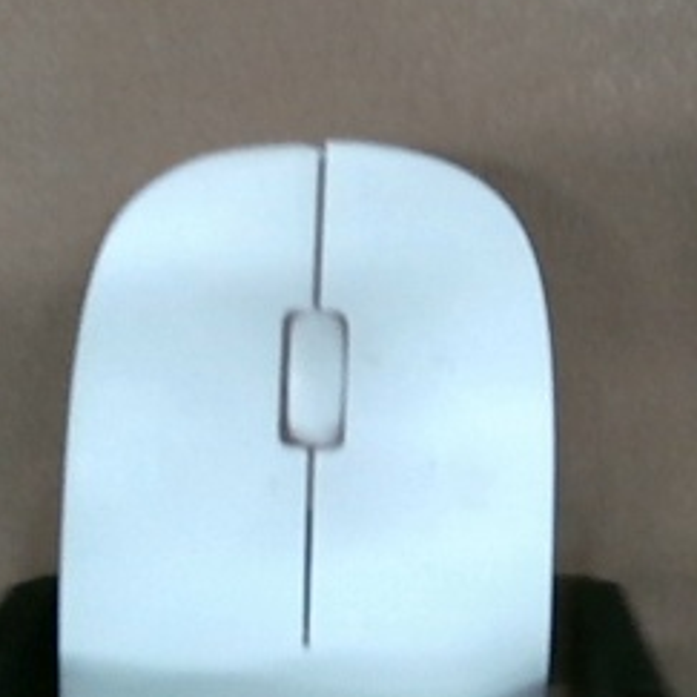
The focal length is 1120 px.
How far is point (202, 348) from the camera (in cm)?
12.4
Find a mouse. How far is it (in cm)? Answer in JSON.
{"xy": [311, 509], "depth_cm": 12.3}
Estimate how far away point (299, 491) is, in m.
0.123
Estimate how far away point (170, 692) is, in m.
0.123
